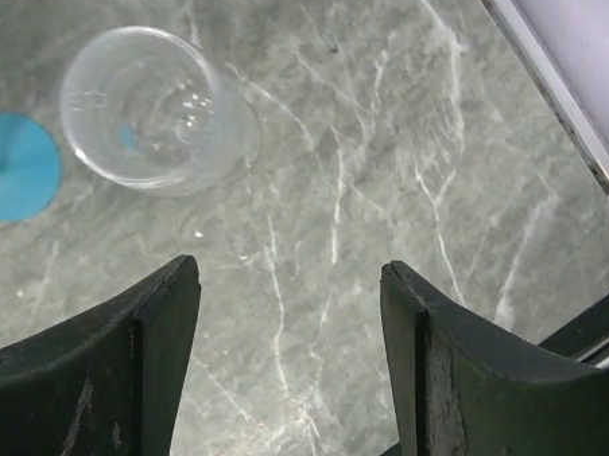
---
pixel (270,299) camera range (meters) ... 0.38
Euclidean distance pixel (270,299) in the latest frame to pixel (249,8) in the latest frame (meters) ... 0.21
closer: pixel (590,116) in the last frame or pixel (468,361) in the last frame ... pixel (468,361) in the last frame
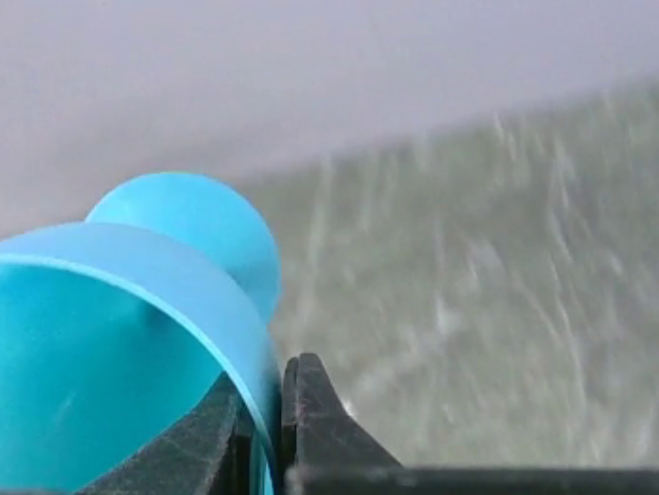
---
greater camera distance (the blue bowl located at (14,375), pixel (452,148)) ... pixel (452,148)
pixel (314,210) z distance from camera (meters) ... 0.69
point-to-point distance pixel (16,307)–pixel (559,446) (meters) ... 0.46
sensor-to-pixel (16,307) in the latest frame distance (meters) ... 0.16
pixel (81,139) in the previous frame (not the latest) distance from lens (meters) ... 0.20
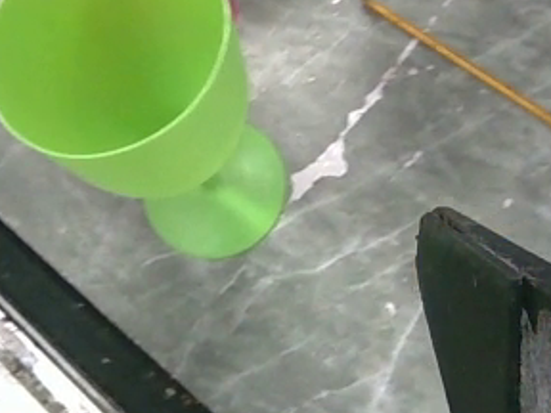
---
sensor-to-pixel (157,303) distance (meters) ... 0.38
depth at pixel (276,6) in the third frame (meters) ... 0.41
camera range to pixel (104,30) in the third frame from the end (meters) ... 0.36
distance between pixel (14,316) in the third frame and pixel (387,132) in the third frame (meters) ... 0.22
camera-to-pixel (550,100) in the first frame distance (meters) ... 0.38
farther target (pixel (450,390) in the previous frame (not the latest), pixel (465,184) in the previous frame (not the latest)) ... pixel (465,184) in the previous frame (not the latest)
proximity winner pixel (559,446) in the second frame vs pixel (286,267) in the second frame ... pixel (559,446) in the second frame
